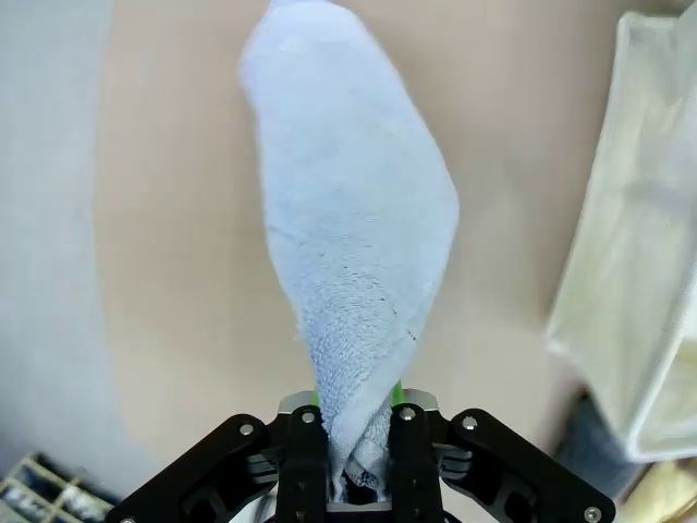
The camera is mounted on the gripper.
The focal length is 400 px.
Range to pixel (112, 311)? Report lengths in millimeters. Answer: ~340 mm
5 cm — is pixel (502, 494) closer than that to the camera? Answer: No
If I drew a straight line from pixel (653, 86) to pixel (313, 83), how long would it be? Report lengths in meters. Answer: ~0.207 m
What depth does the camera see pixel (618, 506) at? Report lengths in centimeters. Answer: ~36.1 cm
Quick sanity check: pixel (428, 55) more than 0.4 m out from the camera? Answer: No
